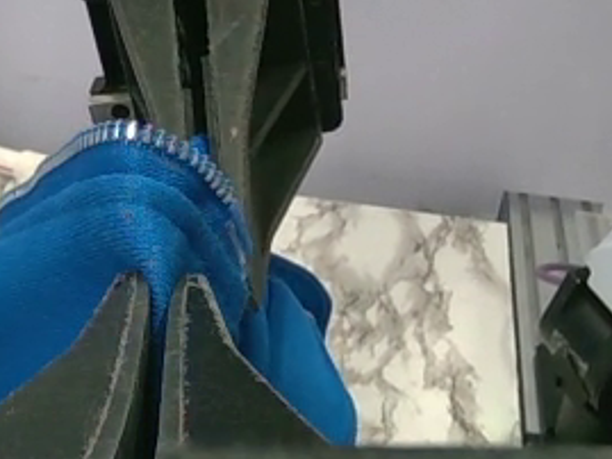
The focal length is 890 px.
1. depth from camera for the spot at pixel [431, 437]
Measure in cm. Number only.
66.1
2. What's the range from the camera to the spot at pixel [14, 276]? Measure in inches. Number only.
5.8
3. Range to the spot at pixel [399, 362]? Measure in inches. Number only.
28.2
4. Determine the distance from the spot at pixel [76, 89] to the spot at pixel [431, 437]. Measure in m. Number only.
0.492
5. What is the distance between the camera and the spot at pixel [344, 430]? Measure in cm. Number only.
22.7
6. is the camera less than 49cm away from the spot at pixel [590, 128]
no
